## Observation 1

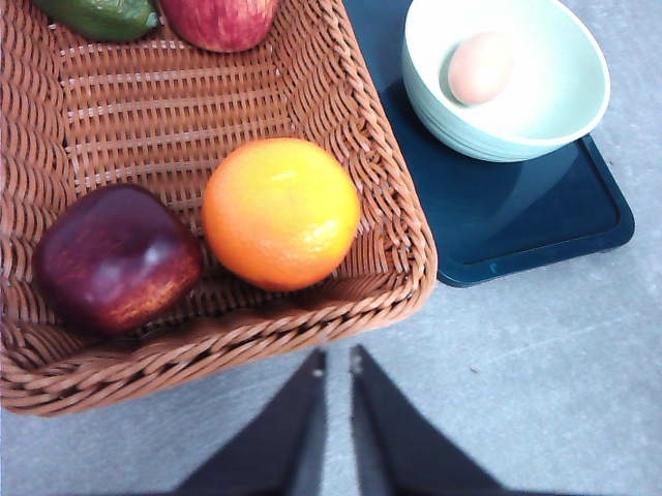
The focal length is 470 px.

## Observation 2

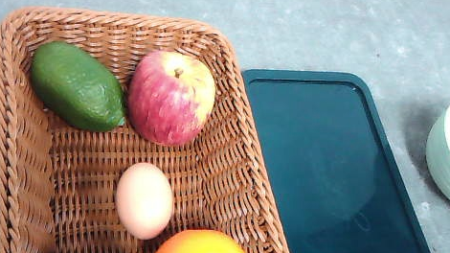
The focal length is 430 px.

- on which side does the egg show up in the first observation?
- right
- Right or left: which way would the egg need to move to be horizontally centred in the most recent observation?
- right
